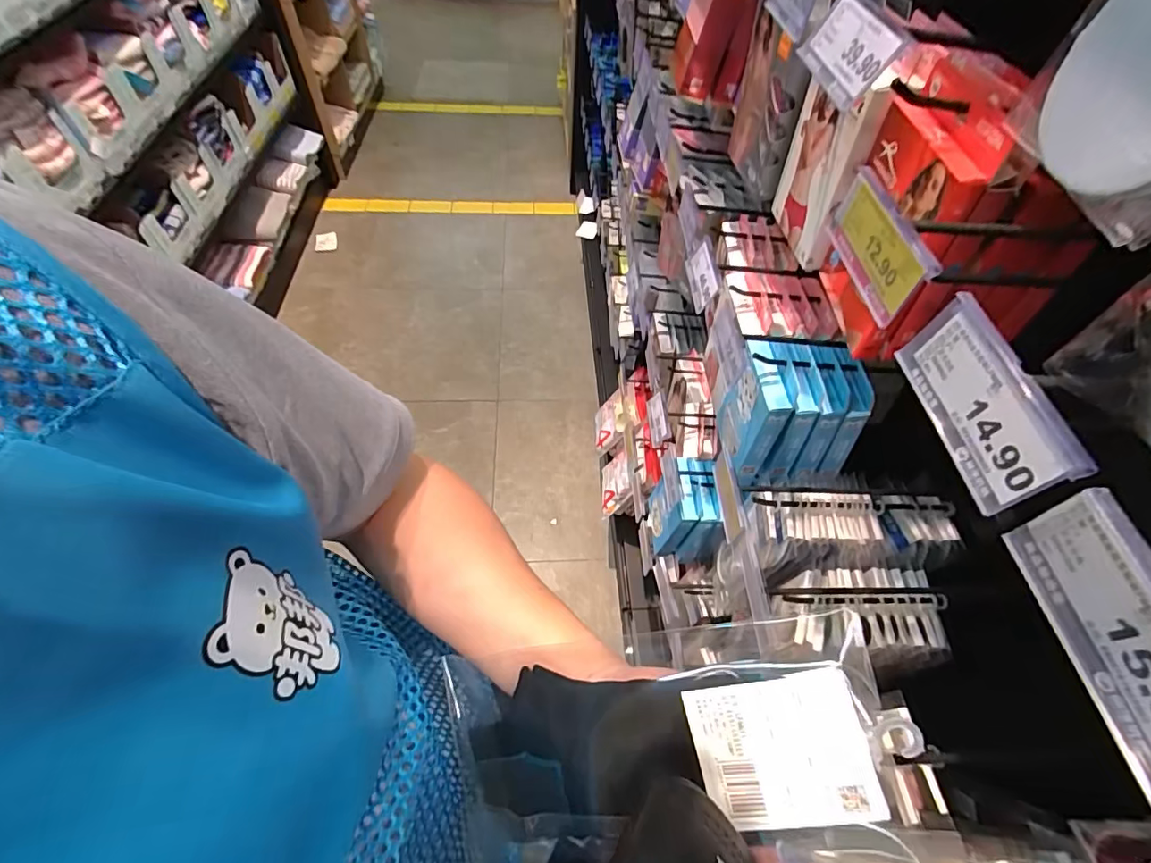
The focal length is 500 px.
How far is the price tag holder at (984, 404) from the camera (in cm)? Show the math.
Edge pixels: (954, 297), (1086, 478)
True size ≈ 10.8 cm
Size in the image = √((1086 − 954)² + (478 − 297)²) = 224 px
Depth = focal length × true size ÷ size in the image = 500 × 10.8 ÷ 224 = 24.1 cm
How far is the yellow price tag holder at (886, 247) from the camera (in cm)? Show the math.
Edge pixels: (865, 166), (885, 328)
True size ≈ 10.1 cm
Size in the image = √((885 − 865)² + (328 − 166)²) = 163 px
Depth = focal length × true size ÷ size in the image = 500 × 10.1 ÷ 163 = 31.0 cm
